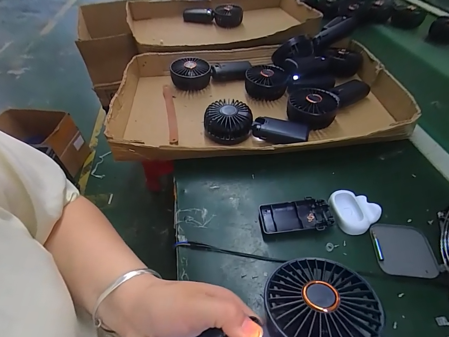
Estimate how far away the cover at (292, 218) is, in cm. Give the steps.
Opposite edges: (259, 218), (331, 213)
Real span ≈ 9.8 cm
Span in the image = √((331 − 259)² + (218 − 213)²) = 72 px
Focal length ≈ 250 px
Distance from the camera = focal length × real span ÷ span in the image = 250 × 9.8 ÷ 72 = 34.0 cm
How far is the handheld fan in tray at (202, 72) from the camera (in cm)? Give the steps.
Opposite edges: (169, 66), (251, 66)
Real span ≈ 18.8 cm
Span in the image = 251 − 169 = 82 px
Distance from the camera = focal length × real span ÷ span in the image = 250 × 18.8 ÷ 82 = 57.3 cm
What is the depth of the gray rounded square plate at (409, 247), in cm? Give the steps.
Opposite edges: (370, 227), (438, 274)
Real span ≈ 10.2 cm
Span in the image = √((438 − 370)² + (274 − 227)²) = 83 px
Distance from the camera = focal length × real span ÷ span in the image = 250 × 10.2 ÷ 83 = 30.7 cm
